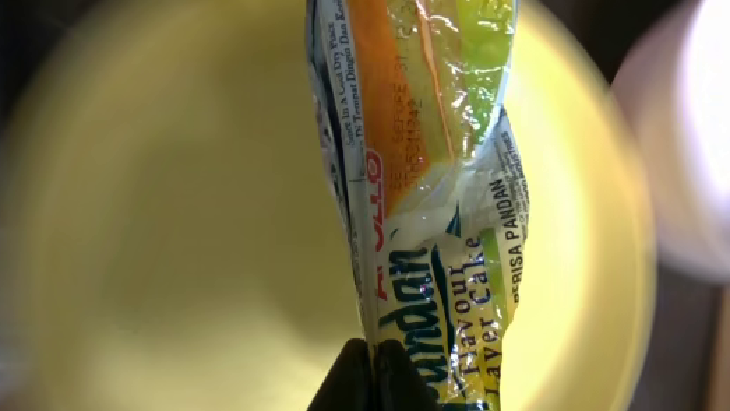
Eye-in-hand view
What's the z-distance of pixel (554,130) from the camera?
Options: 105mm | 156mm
156mm

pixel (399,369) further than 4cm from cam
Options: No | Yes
Yes

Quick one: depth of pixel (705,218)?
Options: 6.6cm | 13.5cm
13.5cm

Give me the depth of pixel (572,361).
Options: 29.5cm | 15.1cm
15.1cm

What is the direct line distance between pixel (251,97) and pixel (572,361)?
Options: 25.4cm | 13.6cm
13.6cm

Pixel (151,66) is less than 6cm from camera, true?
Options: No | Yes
No

